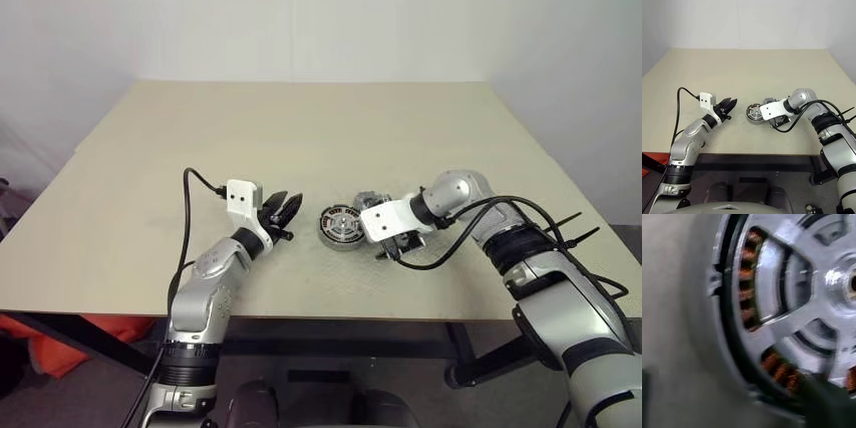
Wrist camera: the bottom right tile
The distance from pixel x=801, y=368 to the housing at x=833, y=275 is 2.9 centimetres.
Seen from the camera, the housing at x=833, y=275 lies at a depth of 11.1 centimetres.
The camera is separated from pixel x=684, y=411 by 11.0 centimetres.
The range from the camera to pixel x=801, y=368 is 11.1 centimetres.
